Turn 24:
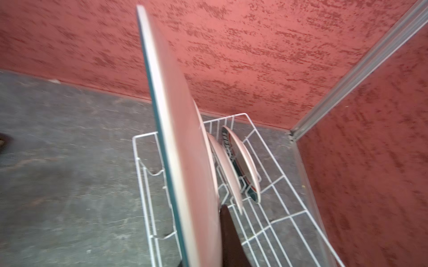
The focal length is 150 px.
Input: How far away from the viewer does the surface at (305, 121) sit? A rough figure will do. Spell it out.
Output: six hundred seventeen millimetres
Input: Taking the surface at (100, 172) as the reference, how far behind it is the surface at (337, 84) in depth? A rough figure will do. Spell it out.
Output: ninety-eight millimetres
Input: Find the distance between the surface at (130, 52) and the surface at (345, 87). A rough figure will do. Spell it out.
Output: six hundred eighty-one millimetres
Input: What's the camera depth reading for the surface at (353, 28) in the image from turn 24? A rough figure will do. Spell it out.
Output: three hundred seventy-nine millimetres
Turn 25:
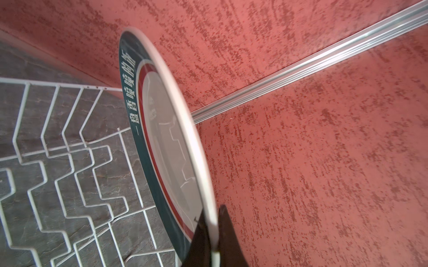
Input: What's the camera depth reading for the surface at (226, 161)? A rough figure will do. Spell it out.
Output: four hundred seventy-seven millimetres
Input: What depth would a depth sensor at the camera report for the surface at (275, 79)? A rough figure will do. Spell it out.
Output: four hundred thirty-eight millimetres
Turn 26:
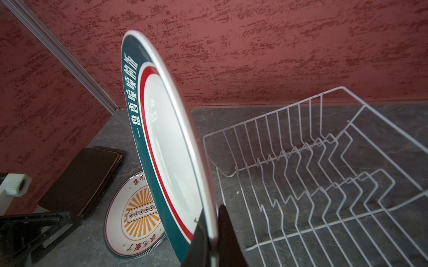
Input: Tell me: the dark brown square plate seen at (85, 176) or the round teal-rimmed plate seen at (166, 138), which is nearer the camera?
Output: the round teal-rimmed plate
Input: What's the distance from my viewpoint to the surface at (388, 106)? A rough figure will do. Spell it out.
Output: three hundred ninety-eight millimetres
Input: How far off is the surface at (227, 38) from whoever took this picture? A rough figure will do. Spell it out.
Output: four hundred four millimetres
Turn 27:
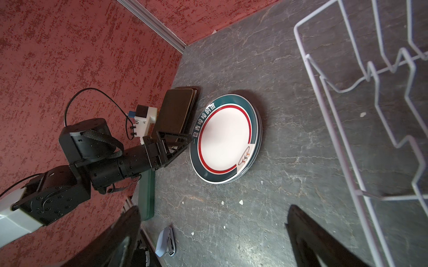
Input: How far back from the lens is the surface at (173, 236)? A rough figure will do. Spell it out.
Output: four hundred eleven millimetres
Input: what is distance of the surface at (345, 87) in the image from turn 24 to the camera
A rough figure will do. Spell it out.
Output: four hundred eighty-four millimetres
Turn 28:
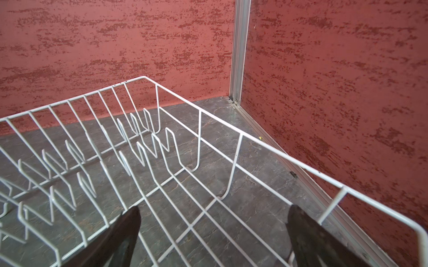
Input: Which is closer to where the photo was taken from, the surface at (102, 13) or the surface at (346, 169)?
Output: the surface at (346, 169)
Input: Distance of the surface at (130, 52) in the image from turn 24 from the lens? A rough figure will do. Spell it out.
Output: four hundred fifty-two millimetres
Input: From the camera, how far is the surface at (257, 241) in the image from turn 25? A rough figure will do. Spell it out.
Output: three hundred seventy-four millimetres
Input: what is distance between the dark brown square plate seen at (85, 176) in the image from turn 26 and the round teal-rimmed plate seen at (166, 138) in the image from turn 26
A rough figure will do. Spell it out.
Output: five hundred thirty-one millimetres
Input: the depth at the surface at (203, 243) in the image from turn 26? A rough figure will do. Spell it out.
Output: sixty-five millimetres
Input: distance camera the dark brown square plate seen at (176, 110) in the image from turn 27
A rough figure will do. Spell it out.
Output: five hundred forty-eight millimetres
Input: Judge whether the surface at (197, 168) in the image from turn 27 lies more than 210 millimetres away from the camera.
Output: yes
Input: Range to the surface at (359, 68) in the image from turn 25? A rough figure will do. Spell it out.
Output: three hundred sixty-seven millimetres
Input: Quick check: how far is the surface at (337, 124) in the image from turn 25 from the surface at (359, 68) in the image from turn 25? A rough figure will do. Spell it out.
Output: one hundred forty-three millimetres
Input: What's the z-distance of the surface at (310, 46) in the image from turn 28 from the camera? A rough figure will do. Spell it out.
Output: two hundred seventy-nine millimetres
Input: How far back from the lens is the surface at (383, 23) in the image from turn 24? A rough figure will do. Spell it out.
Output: three hundred seventy-one millimetres
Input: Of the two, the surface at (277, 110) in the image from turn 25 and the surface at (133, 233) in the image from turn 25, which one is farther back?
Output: the surface at (277, 110) in the image from turn 25
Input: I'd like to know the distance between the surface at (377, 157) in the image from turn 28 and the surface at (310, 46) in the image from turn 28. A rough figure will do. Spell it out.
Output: two hundred millimetres
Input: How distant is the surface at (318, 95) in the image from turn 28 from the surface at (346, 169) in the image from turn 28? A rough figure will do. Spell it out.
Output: one hundred thirty-one millimetres
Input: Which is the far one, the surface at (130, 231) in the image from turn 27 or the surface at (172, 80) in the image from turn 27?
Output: the surface at (172, 80) in the image from turn 27
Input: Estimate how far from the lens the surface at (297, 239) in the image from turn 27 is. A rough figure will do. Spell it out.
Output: eighty-two millimetres
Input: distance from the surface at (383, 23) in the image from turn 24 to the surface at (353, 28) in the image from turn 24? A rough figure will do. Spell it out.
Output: sixty-nine millimetres
